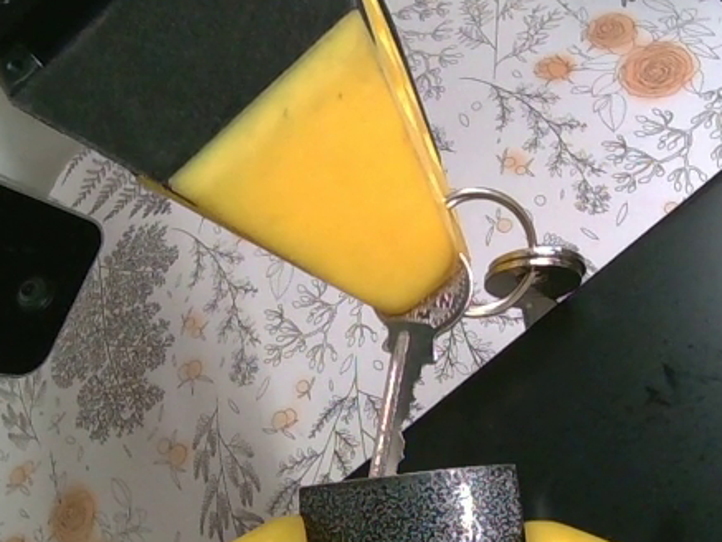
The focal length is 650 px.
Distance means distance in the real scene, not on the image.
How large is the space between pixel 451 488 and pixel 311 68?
2.33 inches

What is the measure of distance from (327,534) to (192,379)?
28.9 cm

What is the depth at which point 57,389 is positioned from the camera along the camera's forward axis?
1.289 feet

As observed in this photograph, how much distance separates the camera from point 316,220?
0.09m

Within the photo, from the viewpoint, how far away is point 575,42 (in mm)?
374

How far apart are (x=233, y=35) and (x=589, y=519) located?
94 millimetres

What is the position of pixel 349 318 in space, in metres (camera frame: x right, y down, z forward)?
(-0.006, 0.025, 0.340)

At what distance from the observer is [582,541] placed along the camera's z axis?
0.258 ft

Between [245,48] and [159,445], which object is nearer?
[245,48]

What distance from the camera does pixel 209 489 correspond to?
32.2cm

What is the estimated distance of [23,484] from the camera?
0.37m

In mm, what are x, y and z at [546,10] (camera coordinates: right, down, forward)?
(113, -158, 395)

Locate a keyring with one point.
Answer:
(488, 247)

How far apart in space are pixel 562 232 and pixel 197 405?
0.21 meters

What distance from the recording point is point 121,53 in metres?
0.10

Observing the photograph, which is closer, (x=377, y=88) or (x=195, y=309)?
(x=377, y=88)

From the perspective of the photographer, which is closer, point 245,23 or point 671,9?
point 245,23

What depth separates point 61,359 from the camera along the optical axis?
1.326 feet

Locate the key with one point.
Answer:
[392,394]
